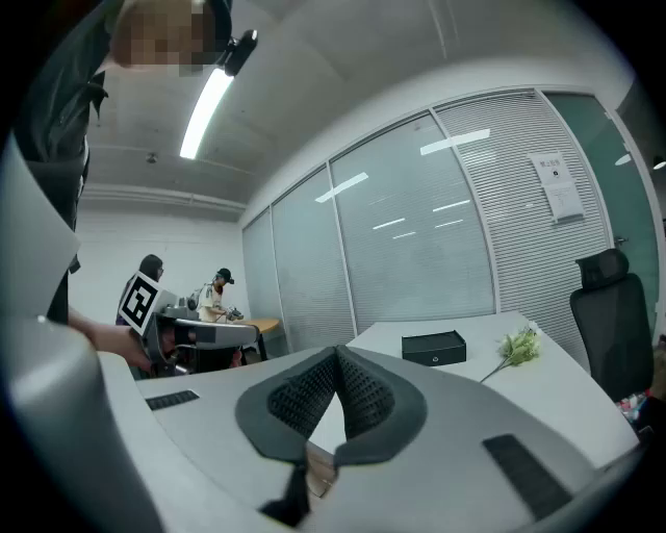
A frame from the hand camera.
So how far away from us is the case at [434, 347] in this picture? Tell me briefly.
Looks like 1.7 ft.

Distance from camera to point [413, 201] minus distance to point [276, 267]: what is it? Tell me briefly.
Looks like -3.2 ft.

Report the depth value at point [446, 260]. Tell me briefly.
Point [446, 260] sits about 3.1 ft away.

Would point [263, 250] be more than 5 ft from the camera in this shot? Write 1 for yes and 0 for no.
1

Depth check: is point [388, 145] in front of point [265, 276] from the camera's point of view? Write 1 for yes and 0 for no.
1

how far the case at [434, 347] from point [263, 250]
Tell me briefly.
Just about 7.6 ft.

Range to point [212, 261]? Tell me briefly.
Depth: 7.5 ft.

